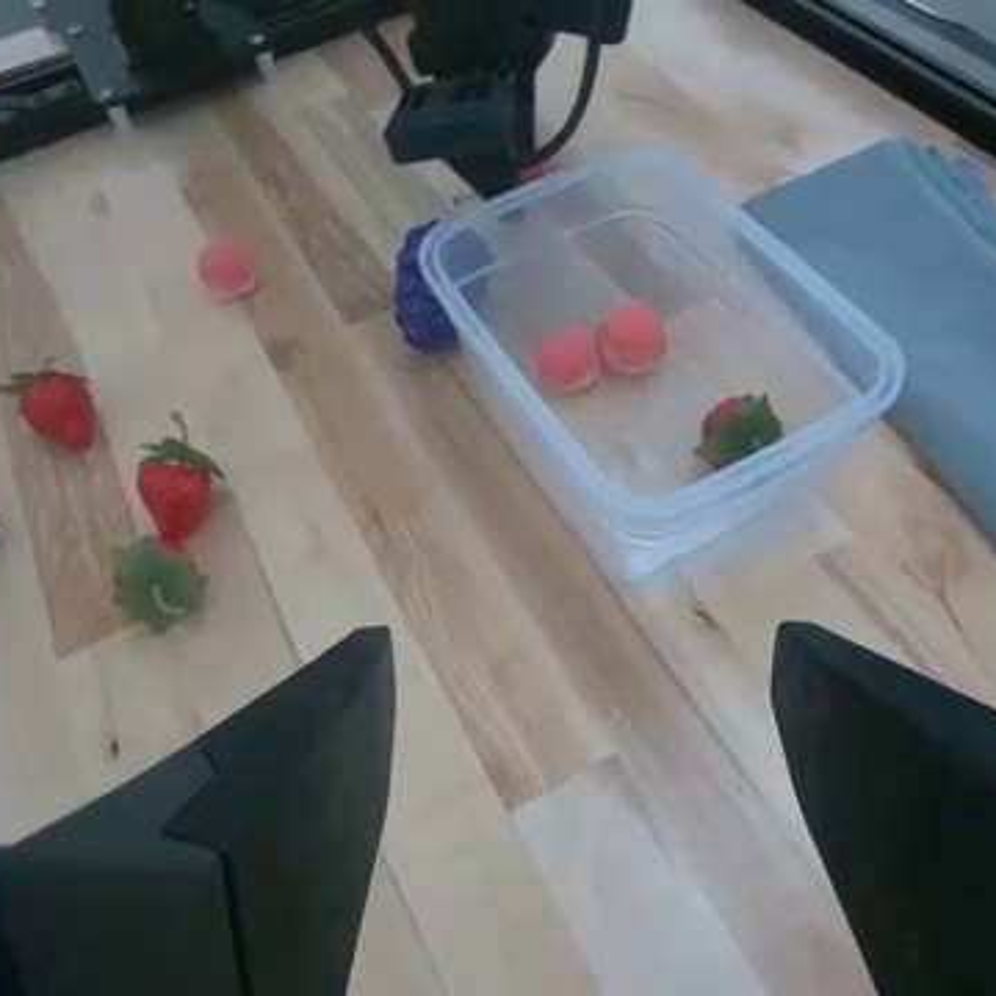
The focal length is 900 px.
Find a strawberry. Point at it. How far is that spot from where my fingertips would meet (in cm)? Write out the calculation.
Where the fingertips would meet: pixel (591, 657), depth ≈ 10.9 cm
Strawberry: pixel (734, 427), depth ≈ 36.4 cm
Ahead = object depth - fingertip depth = 36.4 - 10.9 = 25.5 cm
Right of the fingertips ≈ 8.3 cm
Down from the fingertips ≈ -4.9 cm
Straight-line distance = sqrt(ahead^2 + right^2 + down^2) = sqrt(25.5^2 + 8.3^2 + (-4.9)^2) = 27.3 cm
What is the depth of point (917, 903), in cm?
7.6
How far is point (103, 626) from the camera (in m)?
0.376
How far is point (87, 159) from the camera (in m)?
0.590
